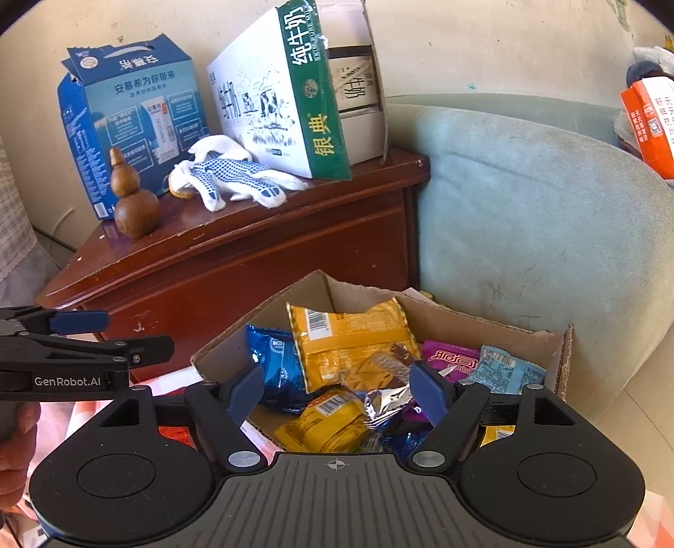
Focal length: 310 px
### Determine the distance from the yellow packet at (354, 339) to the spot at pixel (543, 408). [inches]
Close to 7.9 in.

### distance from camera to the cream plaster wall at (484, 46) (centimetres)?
60.4 cm, roughly.

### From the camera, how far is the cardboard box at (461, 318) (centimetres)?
Close to 28.2 cm.

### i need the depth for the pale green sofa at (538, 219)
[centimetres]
The depth is 21.1 cm.

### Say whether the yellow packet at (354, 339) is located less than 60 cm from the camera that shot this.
yes

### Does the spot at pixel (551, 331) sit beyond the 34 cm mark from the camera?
no

